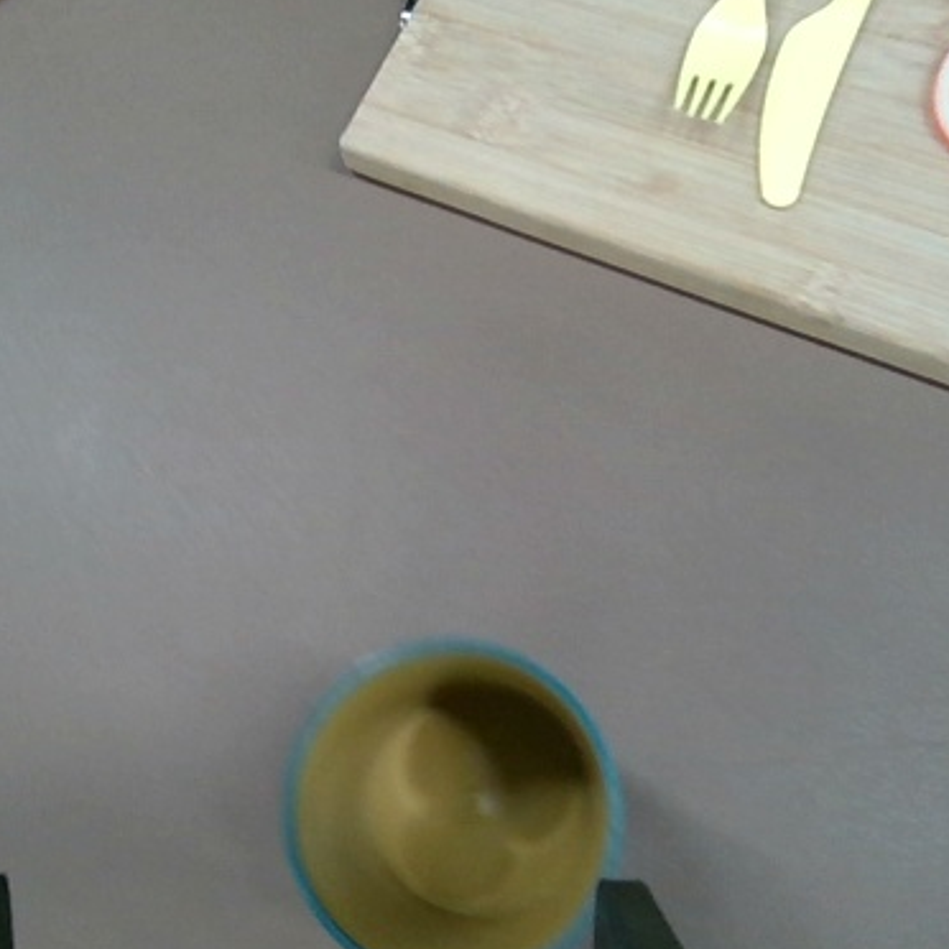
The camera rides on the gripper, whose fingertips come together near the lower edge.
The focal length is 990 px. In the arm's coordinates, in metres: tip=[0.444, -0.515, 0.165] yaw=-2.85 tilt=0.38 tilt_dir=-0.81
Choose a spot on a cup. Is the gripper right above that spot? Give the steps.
Cup: pixel (452, 812)
Spot straight below the gripper: (428, 876)
Error right in the image ≈ 0.008 m
Error up in the image ≈ 0.020 m
Image right, in the arm's axes = (cos(yaw), sin(yaw)) = (cos(-2.85), sin(-2.85)) = (-0.958, -0.287)
Image up, in the arm's axes = (-sin(yaw), cos(yaw)) = (0.287, -0.958)
Move = error right · image right + error up · image up = 0.008 · (-0.958, -0.287) + 0.020 · (0.287, -0.958) = (-0.002, -0.021) m
New position = tip + move = (0.444, -0.515) + (-0.002, -0.021) = (0.442, -0.536) m
Distance to move = √((-0.002)² + (-0.021)²) = 0.021 m
Lined up (within 0.02 m)? 0.021 ≥ 0.02, so no
